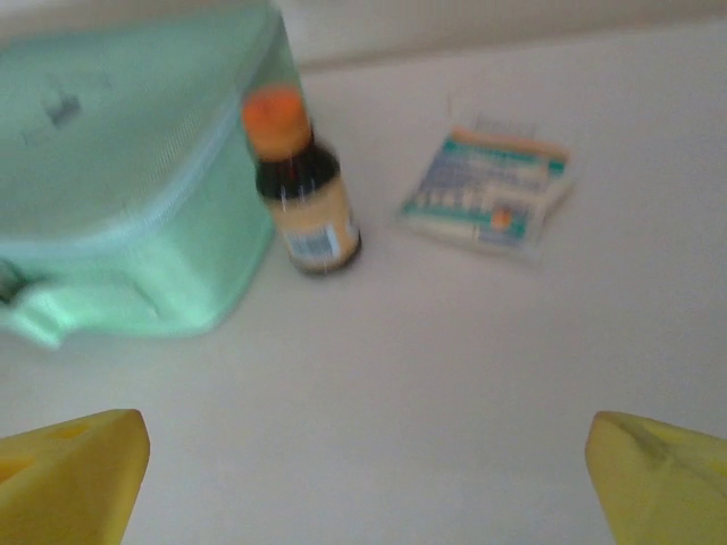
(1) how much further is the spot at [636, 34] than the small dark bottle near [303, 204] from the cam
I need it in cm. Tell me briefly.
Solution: Roughly 12.8 cm farther from the camera.
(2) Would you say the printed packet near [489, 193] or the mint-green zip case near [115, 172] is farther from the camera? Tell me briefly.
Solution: Looks like the printed packet.
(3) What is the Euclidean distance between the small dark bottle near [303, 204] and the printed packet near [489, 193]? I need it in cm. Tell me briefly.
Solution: They're about 11.3 cm apart.
